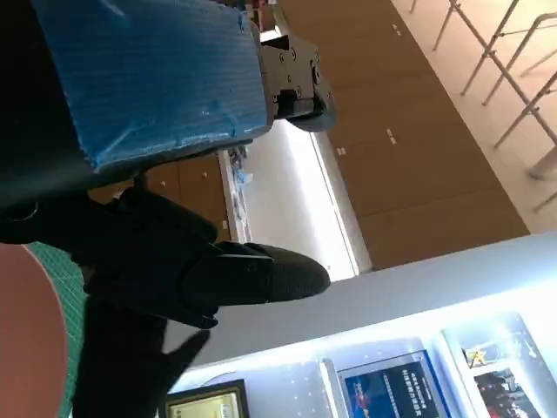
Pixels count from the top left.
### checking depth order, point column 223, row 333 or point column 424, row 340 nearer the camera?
Point column 223, row 333

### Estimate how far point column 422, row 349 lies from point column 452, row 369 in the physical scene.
About 10.2 cm

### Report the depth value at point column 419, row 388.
About 108.5 cm

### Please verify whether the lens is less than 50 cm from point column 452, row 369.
Nope

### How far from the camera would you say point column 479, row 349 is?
About 110.1 cm

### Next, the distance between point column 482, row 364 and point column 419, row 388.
About 21.8 cm

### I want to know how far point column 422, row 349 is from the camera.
About 113.8 cm

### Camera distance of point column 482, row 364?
About 108.2 cm

